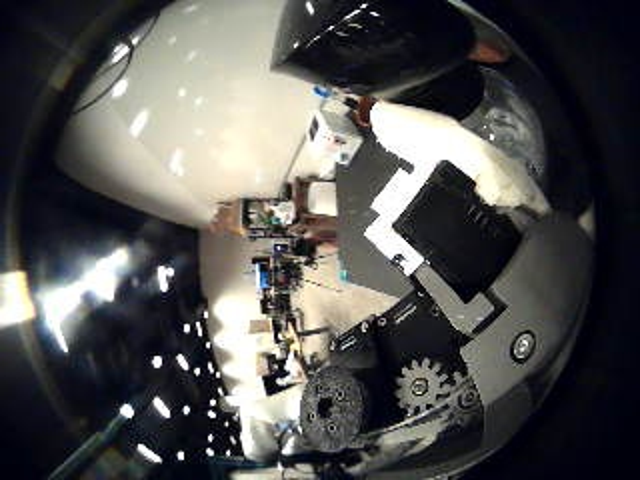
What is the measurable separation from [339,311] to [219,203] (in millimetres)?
2691

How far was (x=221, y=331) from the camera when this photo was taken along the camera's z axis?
191.36 inches

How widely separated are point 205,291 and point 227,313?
130.4 cm

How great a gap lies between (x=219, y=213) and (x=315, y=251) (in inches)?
78.82

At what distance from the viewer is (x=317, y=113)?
586 millimetres

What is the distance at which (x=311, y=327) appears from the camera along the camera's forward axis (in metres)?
3.40

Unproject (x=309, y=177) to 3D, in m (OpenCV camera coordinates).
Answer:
(-0.091, -0.654, 1.571)

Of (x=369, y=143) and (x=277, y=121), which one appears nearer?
(x=369, y=143)

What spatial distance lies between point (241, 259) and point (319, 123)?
618.1 centimetres

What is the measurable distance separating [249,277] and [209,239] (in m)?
2.45

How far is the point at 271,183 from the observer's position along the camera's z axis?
1.69 metres

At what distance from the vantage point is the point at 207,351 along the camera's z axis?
4.15m

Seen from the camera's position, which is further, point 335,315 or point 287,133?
point 335,315

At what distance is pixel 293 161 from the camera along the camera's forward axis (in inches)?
49.38

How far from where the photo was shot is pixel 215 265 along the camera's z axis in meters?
5.47

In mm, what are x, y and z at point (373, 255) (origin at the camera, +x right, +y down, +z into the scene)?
(207, 66, 544)

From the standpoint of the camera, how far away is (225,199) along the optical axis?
6.921 feet

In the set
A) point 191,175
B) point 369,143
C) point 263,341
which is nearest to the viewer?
point 369,143

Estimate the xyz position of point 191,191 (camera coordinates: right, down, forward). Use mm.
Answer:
(-1788, -657, 1688)

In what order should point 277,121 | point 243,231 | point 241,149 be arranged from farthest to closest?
point 243,231 → point 241,149 → point 277,121

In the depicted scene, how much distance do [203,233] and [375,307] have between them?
7.05 metres

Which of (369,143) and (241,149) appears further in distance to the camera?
(241,149)

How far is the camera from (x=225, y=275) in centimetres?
547.0
